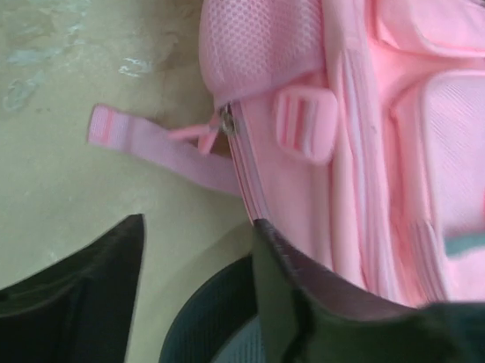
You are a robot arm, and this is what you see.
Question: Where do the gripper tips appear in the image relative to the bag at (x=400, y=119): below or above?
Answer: below

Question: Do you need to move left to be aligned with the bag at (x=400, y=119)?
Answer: nope

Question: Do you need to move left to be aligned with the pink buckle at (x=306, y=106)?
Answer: nope

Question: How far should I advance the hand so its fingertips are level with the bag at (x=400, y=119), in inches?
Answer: 2.3 inches

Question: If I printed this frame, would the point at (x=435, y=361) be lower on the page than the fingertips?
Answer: yep

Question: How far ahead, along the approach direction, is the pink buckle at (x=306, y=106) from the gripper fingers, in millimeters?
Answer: 53 millimeters

